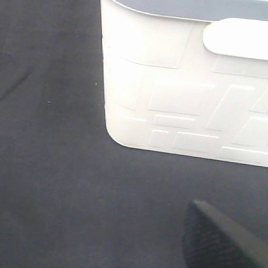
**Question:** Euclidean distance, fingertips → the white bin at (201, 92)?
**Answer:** Around 18.4 cm.

